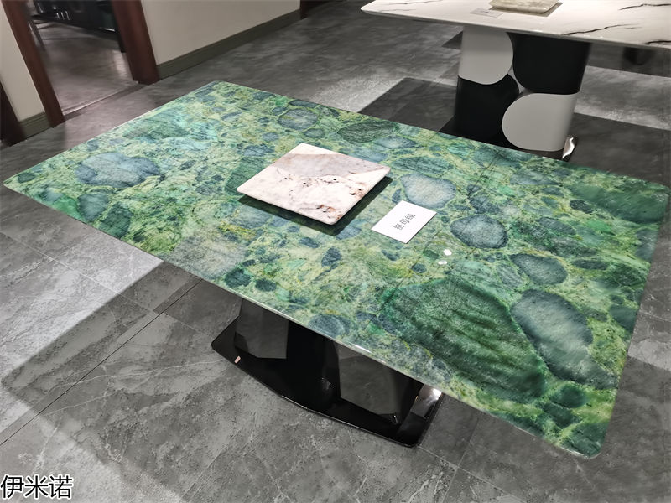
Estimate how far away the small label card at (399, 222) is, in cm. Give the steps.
Edge pixels: (371, 229), (436, 213)
True size ≈ 16.4 cm
Size in pixels = √((436 - 371)² + (229 - 213)²) = 67 px
Focal length ≈ 500 px
Distance from the camera = focal length · true size / size in pixels = 500 · 16.4 / 67 = 122.4 cm
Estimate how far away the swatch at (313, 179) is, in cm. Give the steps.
Edge pixels: (236, 189), (389, 168)
True size ≈ 42.0 cm
Size in pixels = √((389 - 236)² + (189 - 168)²) = 154 px
Distance from the camera = focal length · true size / size in pixels = 500 · 42.0 / 154 = 136.4 cm
